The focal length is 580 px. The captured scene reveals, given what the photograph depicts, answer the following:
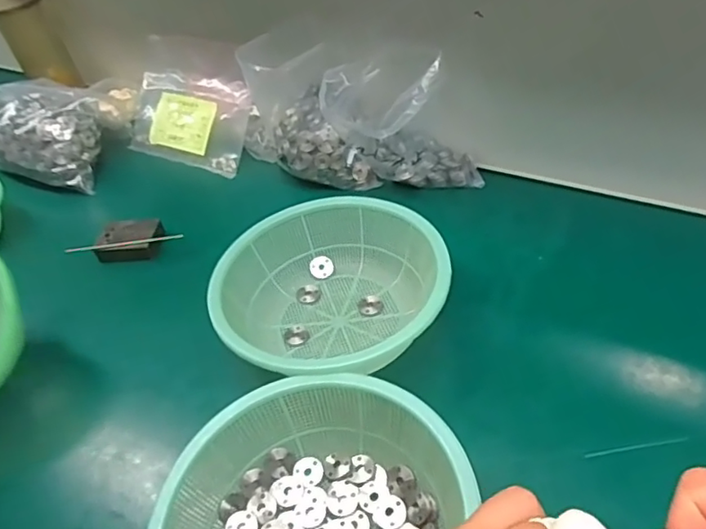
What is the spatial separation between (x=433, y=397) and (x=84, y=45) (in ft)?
2.409

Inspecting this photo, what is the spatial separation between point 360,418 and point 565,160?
0.337 metres

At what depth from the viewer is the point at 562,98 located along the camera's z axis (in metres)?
0.544

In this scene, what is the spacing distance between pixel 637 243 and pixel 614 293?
6.2 cm

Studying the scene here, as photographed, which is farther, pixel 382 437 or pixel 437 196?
pixel 437 196

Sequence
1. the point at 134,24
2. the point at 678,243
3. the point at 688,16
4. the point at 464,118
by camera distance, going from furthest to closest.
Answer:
the point at 134,24 → the point at 464,118 → the point at 678,243 → the point at 688,16

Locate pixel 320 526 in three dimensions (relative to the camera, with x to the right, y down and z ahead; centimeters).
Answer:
(-2.1, 17.0, 37.6)

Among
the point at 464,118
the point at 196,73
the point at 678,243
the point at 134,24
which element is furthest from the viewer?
the point at 134,24

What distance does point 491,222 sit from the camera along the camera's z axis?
559 millimetres

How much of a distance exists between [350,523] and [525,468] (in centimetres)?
12.4

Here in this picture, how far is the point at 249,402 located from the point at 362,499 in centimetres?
9.9

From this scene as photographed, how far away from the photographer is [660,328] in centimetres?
45.2

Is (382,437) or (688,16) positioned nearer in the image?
(382,437)

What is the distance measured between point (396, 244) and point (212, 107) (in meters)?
0.320

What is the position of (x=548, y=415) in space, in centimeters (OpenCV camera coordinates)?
(14.2, 11.0, 42.3)

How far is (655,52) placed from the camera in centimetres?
47.8

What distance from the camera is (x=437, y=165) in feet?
1.991

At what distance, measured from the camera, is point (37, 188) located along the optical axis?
27.55 inches

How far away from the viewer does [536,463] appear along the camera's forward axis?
0.398m

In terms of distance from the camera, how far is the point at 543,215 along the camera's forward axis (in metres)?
0.550

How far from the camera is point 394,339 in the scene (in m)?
0.420

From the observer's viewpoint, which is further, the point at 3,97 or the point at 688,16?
the point at 3,97

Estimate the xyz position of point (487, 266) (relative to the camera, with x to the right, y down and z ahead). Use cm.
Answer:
(12.0, 0.2, 51.9)
